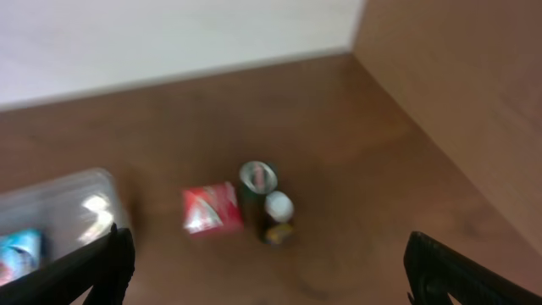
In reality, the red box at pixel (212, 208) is 0.084 metres wide.
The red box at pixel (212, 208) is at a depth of 0.440 metres.
